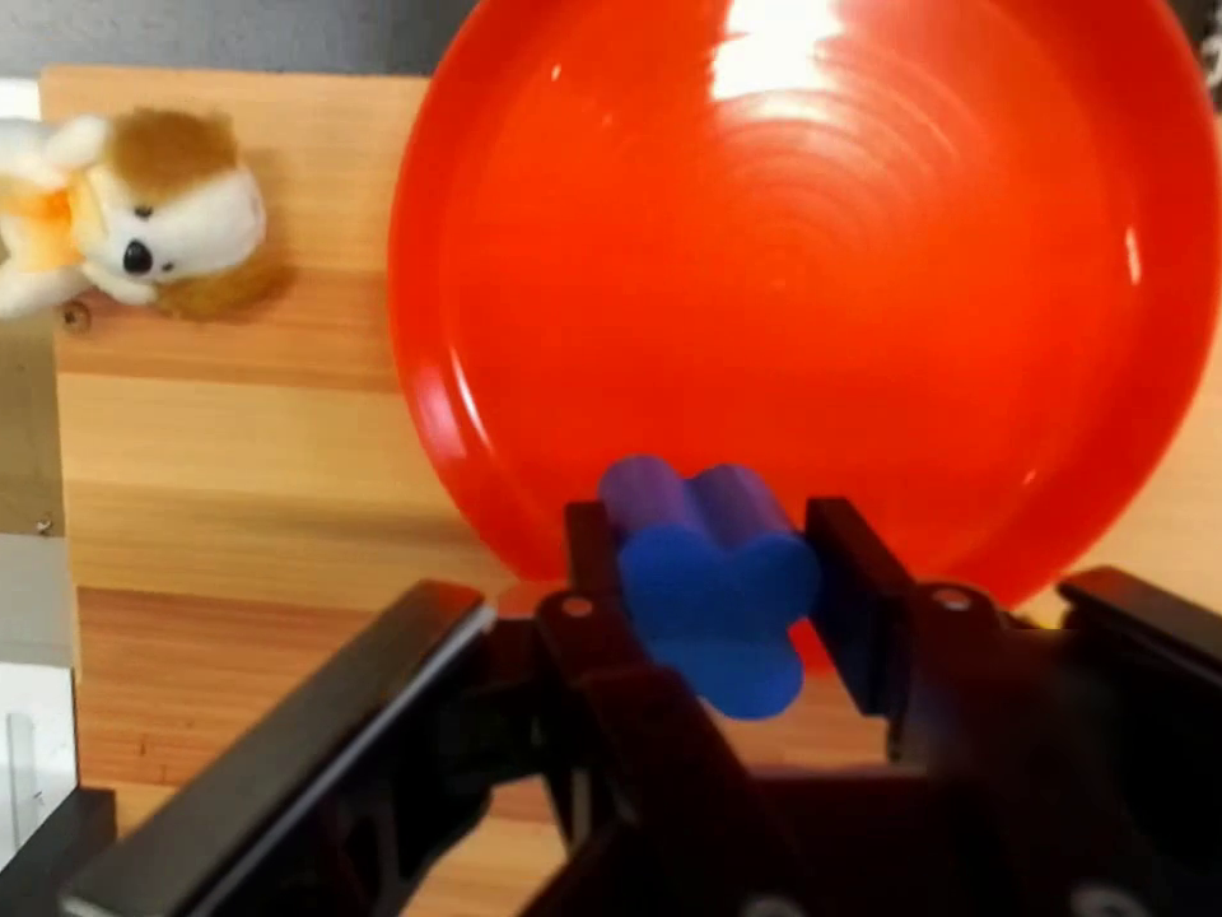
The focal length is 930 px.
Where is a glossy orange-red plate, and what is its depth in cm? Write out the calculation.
Pixel: (792, 293)
Opposite edges: (388, 304), (1218, 304)
Size in pixels = 1218 - 388 = 830 px
True size ≈ 18.0 cm
Depth = focal length × true size / size in pixels = 930 × 18.0 / 830 = 20.2 cm
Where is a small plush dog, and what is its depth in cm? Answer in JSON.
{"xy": [131, 217], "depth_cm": 19.9}
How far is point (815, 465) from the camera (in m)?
0.226
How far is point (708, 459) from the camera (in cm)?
22.8
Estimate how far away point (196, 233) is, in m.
0.206
